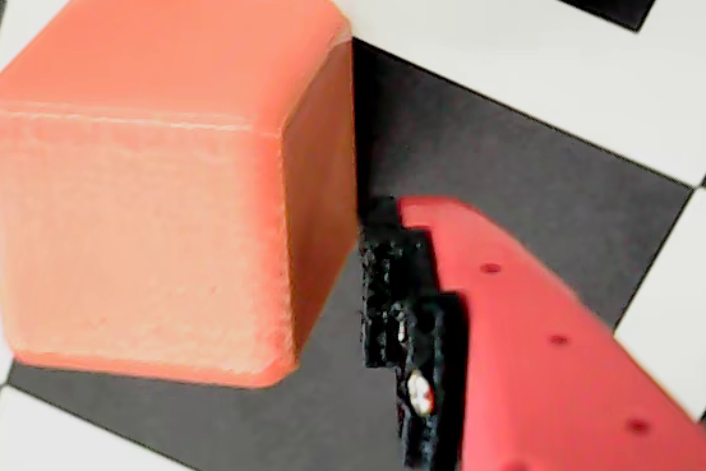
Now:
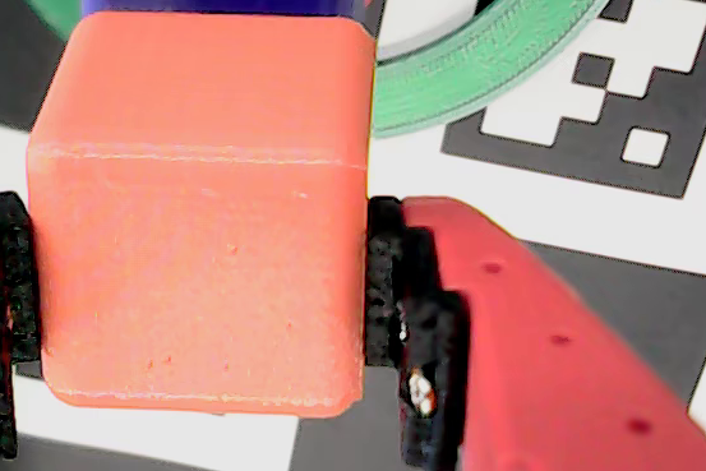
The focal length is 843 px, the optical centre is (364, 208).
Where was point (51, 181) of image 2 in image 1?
moved
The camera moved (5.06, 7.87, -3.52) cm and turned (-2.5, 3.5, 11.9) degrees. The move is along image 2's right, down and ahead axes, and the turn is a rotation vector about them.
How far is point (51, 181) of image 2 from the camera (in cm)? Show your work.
In image 1: it moved, so can't triangulate
Estimated depth ≈ 11.1 cm
